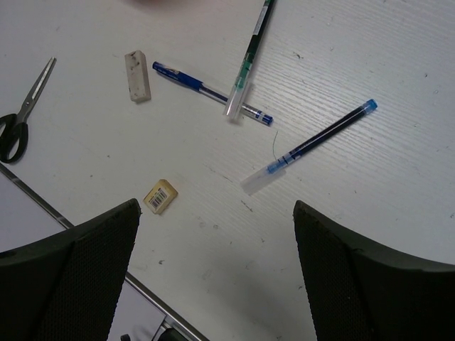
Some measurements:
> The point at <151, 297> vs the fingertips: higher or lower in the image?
lower
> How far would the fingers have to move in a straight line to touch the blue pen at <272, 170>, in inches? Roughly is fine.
5
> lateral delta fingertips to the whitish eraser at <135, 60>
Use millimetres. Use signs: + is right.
-98
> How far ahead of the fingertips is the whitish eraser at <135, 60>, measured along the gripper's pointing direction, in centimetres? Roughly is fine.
21
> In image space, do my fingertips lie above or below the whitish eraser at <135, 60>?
below
